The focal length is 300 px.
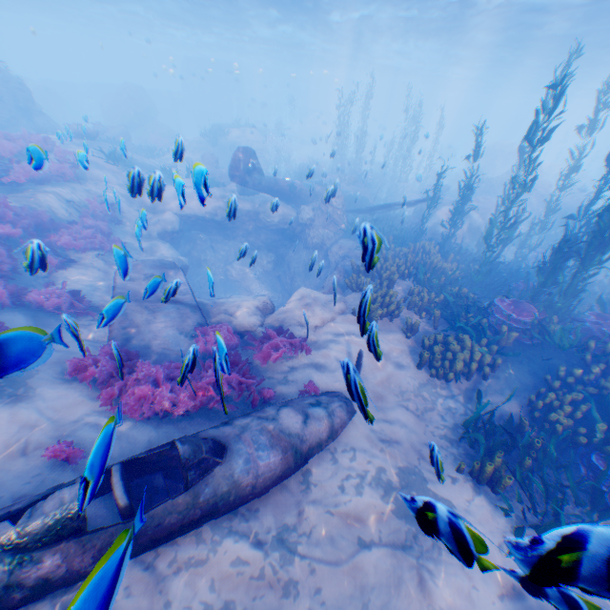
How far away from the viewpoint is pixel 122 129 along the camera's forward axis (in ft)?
83.8

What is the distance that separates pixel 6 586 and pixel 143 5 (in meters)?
45.5

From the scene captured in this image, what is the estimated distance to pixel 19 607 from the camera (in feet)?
10.5

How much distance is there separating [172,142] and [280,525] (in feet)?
122

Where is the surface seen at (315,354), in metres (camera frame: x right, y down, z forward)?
(0.26, 1.25, 7.78)

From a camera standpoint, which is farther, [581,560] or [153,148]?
[153,148]

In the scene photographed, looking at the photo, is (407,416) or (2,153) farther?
(2,153)

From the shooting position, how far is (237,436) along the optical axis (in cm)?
489

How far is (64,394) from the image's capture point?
5598 mm

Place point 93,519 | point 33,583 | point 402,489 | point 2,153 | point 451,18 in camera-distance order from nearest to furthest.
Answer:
point 33,583 < point 93,519 < point 402,489 < point 2,153 < point 451,18

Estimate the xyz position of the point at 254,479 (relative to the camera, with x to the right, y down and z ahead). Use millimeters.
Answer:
(-789, 2706, 4719)

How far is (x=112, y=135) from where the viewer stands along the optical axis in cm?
2519

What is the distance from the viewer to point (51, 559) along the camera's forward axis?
324 cm

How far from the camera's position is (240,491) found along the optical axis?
4.59m

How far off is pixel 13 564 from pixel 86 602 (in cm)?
350

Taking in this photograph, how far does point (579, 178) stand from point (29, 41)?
12166cm

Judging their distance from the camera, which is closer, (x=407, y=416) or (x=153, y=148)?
(x=407, y=416)

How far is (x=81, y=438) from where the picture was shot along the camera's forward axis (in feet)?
16.1

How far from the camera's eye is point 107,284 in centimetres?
1066

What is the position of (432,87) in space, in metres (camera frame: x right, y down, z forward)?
(23.35, -39.97, 55.97)

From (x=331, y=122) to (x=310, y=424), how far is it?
2411 inches

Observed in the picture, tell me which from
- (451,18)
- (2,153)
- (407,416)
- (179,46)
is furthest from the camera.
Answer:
(179,46)

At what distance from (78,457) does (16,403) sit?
5.53 feet
